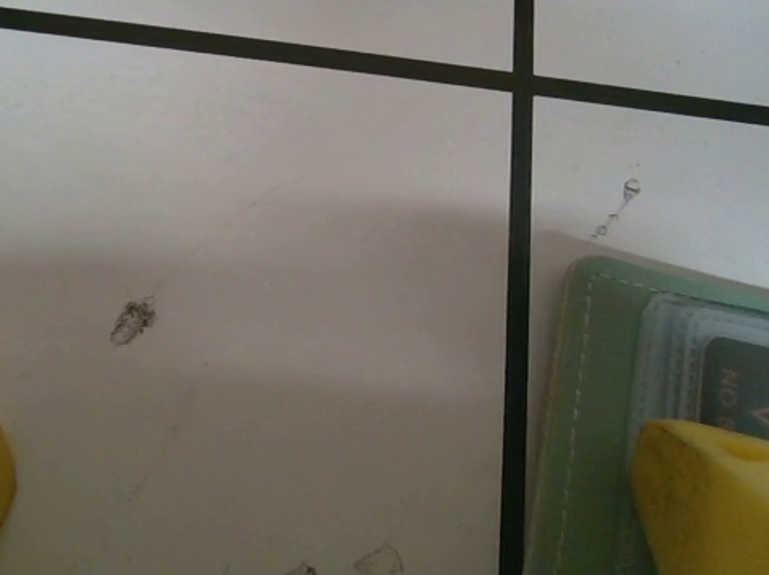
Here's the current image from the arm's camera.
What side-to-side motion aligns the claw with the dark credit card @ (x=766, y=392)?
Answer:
Right: 7.2 cm
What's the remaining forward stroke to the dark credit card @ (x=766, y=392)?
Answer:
1.0 cm
